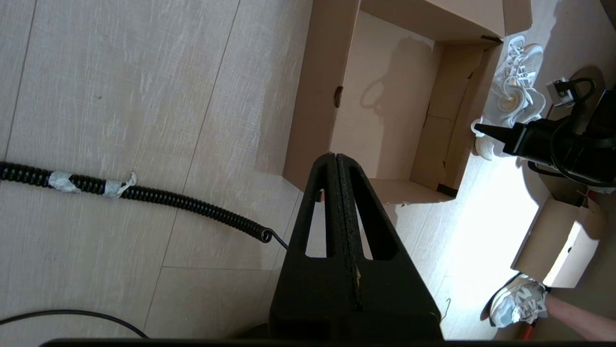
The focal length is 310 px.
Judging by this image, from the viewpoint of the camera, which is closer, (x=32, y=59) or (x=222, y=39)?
(x=32, y=59)

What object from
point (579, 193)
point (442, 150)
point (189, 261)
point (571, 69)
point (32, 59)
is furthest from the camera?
point (579, 193)

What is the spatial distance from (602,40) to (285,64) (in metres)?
1.102

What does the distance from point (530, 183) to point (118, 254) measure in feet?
3.870

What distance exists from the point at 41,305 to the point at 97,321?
0.253 ft

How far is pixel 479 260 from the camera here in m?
1.027

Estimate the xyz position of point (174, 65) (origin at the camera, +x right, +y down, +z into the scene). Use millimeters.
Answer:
(-180, -152, 420)

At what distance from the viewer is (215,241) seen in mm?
533

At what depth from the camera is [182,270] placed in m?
0.520

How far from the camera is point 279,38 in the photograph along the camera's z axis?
1.569 ft

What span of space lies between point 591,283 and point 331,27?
1.389 meters

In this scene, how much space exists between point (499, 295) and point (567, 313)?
0.217 meters

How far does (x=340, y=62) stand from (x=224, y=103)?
181 mm

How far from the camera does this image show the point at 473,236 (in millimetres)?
961

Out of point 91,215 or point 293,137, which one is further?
point 293,137

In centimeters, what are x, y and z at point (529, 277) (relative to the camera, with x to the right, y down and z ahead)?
(84.5, 37.7, 118.2)

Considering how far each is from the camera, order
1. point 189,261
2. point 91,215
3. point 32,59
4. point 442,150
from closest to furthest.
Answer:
point 32,59
point 91,215
point 189,261
point 442,150

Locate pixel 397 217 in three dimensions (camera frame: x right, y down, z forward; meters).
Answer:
(0.214, 0.092, 0.751)

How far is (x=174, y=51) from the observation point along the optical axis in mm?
414

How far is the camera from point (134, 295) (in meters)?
0.493

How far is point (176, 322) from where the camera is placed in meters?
0.545

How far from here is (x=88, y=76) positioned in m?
0.377

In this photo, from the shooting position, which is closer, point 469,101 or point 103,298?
point 103,298
